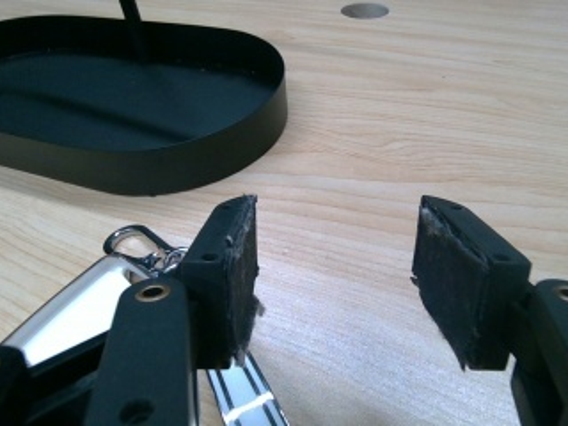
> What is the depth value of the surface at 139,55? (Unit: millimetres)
324 millimetres
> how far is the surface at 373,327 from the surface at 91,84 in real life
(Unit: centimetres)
28.3 centimetres
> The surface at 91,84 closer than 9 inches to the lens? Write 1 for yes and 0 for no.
0
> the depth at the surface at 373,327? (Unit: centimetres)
14.8 centimetres
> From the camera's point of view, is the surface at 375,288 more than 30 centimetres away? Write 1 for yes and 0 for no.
0
